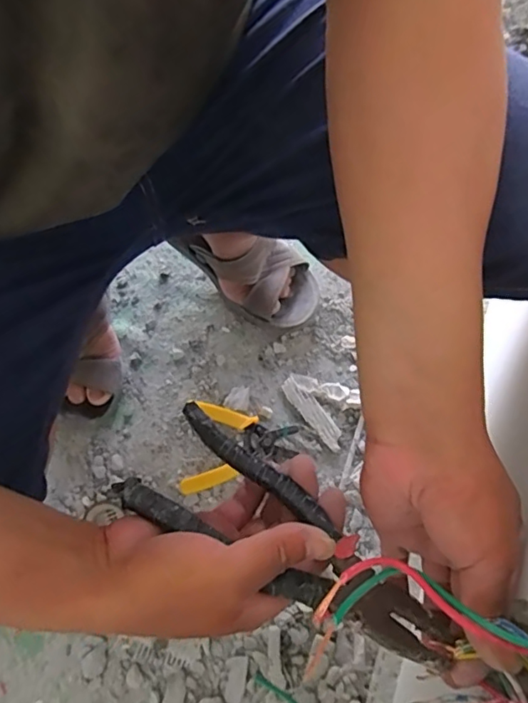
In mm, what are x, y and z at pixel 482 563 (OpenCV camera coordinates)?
(104, 102, 246)

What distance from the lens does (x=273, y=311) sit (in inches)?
26.97

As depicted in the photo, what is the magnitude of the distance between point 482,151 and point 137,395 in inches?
20.13

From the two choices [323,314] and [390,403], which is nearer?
[390,403]

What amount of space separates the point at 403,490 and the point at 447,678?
0.352 ft

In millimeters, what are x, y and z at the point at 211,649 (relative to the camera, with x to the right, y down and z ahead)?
(-54, 313, 546)

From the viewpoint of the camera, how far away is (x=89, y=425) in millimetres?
653

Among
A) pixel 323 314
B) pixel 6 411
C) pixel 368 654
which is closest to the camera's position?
pixel 6 411

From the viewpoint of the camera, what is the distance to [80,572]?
254mm

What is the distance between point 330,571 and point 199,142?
297 mm

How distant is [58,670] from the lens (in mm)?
552

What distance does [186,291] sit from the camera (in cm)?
73.0

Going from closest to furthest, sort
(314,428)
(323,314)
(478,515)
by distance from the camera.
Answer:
(478,515) < (314,428) < (323,314)

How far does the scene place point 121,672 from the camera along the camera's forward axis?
1.791ft

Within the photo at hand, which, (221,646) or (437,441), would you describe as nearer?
(437,441)

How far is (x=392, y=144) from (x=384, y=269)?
0.188 ft

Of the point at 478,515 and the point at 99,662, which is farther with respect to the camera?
the point at 99,662

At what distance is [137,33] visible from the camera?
24.1 cm

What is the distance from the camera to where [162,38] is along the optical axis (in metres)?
0.257

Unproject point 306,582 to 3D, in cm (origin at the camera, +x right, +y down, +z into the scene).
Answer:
(2.3, 12.3, 27.7)

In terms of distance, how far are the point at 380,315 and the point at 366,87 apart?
0.354ft

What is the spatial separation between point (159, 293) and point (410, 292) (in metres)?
0.518

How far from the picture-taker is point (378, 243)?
0.876 feet
